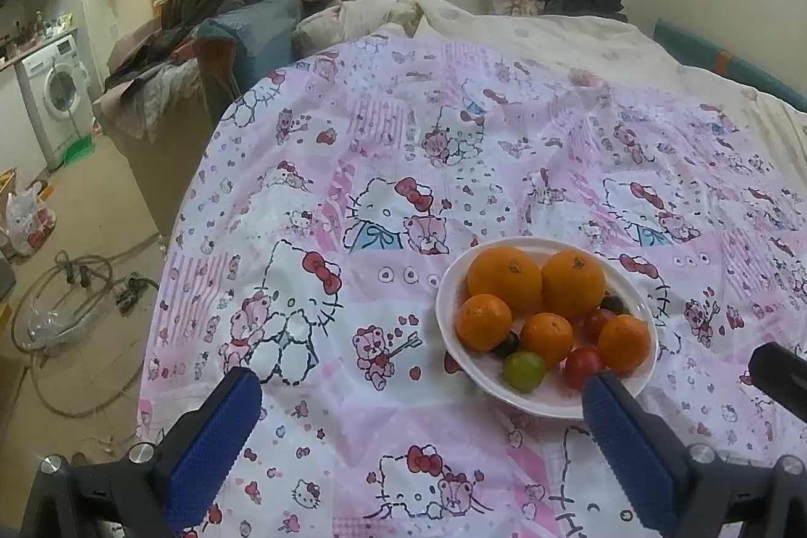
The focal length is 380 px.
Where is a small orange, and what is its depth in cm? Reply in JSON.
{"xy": [485, 319], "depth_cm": 27.3}
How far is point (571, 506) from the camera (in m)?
0.21
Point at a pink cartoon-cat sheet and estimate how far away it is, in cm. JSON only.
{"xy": [389, 503], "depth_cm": 20.0}
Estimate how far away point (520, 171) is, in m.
0.46
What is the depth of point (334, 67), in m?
0.55
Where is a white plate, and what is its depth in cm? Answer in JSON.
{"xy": [550, 400], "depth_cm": 25.8}
